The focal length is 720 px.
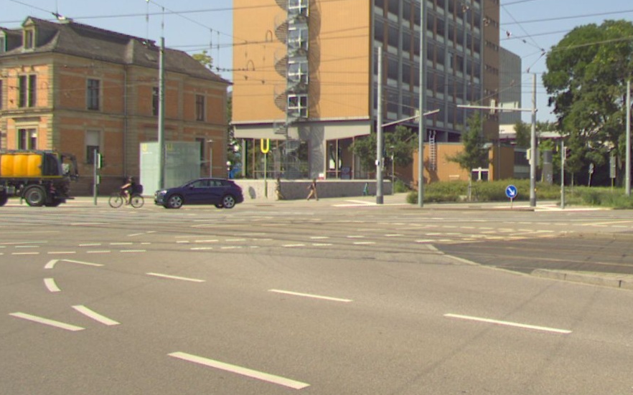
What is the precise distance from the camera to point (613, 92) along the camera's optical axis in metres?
73.7

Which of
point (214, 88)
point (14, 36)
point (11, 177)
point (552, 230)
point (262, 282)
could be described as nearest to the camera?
point (262, 282)

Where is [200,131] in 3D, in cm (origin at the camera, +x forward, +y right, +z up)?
(7096, -1099, 621)

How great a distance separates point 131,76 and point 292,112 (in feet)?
67.7

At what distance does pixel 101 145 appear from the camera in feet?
201

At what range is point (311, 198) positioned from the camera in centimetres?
5594

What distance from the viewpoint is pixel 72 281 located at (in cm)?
1130

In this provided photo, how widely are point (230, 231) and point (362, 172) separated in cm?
4955

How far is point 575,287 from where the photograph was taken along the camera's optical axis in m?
9.90

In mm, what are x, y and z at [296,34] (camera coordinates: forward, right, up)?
(78472, -2032, 17413)

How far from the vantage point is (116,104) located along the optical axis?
62605 millimetres

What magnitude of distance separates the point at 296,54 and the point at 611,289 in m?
69.3

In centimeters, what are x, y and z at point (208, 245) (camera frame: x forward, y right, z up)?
(1785, -255, -112)

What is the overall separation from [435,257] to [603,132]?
6780 cm

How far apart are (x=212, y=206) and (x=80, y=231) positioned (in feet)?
51.1

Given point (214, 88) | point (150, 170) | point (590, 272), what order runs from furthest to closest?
point (214, 88) > point (150, 170) > point (590, 272)

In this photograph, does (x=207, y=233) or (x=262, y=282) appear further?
(x=207, y=233)

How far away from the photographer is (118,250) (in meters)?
17.0

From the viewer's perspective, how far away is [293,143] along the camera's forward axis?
3134 inches

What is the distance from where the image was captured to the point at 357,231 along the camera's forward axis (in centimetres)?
2252

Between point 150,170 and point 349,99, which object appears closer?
point 150,170

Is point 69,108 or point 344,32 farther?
point 344,32

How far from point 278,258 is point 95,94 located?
165ft
